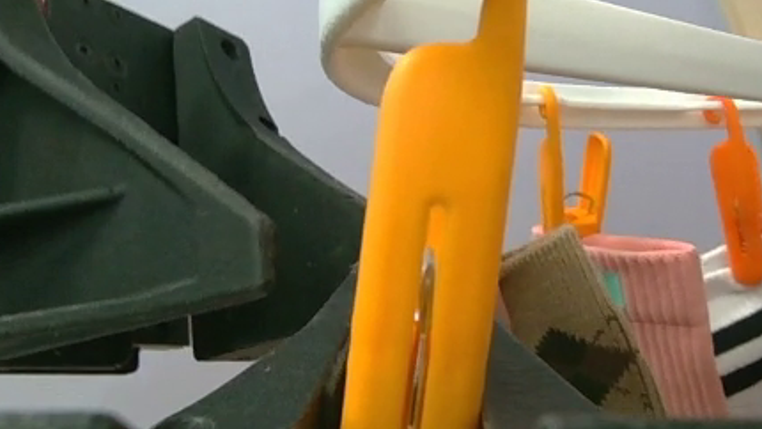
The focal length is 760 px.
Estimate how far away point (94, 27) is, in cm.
19.9
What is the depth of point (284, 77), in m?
0.64
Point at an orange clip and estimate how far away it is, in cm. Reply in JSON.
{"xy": [447, 119], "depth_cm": 8.3}
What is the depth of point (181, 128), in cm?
20.6
